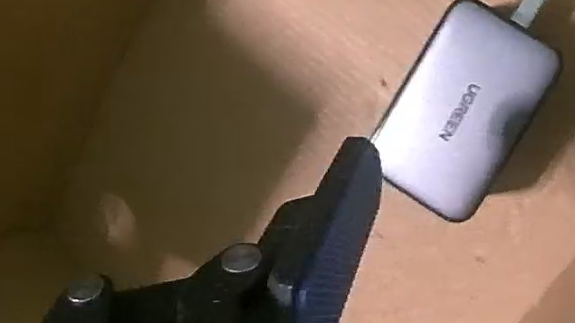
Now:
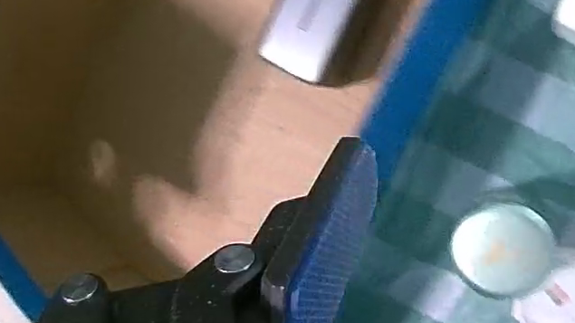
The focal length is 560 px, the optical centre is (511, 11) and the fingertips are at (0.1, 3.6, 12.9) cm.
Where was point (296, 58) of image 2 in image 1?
[434, 181]
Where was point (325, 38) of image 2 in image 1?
[477, 153]
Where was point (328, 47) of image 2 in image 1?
[480, 166]
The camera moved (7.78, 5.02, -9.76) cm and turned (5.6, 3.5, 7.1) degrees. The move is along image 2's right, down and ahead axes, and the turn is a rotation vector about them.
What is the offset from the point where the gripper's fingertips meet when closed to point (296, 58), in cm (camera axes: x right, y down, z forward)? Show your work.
Same point in image 1: (434, 181)
Lens distortion: large, but it mostly cancels out here
Corrected for the turn = (434, 181) rotated by (-5.6, -3.5, -7.1) degrees = (422, 256)
Parallax in y = 256 - 58 = 198 px
Pixels from centre = 256 - 11 = 245 px
Depth = (focal length * move down - pixels from centre * move ahead) / parallax = (560 * 5.02 - 245 * (-9.76)) / 198 = (2811.2 - (-2391.2)) / 198 = 5202.4 / 198 = 26.3 cm
Right of the camera: about -10.7 cm
Down from the camera: about 2.3 cm
Offset = (right, down, depth) - fingertips = (-10.7, 2.3, 26.3) - (0.1, 3.6, 12.9) = (-10.8, -1.3, 13.4) cm
Between the fingers? no
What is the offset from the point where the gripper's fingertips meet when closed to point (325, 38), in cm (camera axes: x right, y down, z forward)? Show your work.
Same point in image 1: (477, 153)
Lens distortion: small
Corrected for the turn = (477, 153) rotated by (-5.6, -3.5, -7.1) degrees = (463, 219)
Parallax in y = 219 - 38 = 181 px
Pixels from centre = 219 - 11 = 208 px
Depth = (focal length * move down - pixels from centre * move ahead) / parallax = (560 * 5.02 - 208 * (-9.76)) / 181 = (2811.2 - (-2030.08)) / 181 = 4841.28 / 181 = 26.7 cm
Right of the camera: about -9.2 cm
Down from the camera: about 1.3 cm
Offset = (right, down, depth) - fingertips = (-9.2, 1.3, 26.7) - (0.1, 3.6, 12.9) = (-9.3, -2.3, 13.8) cm
Between the fingers? no
